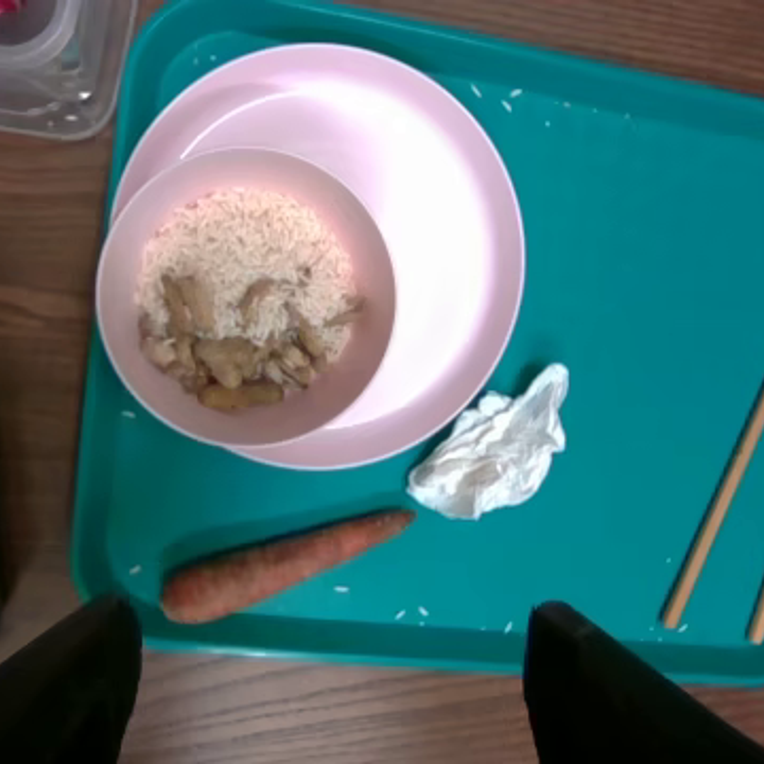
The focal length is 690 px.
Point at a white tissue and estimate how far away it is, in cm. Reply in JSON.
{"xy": [482, 474], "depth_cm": 33.0}
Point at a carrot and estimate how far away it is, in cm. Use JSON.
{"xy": [213, 586], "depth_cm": 32.1}
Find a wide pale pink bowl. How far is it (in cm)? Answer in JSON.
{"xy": [255, 168], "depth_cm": 28.3}
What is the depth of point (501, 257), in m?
0.322
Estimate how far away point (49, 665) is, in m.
0.070
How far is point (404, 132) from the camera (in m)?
0.312
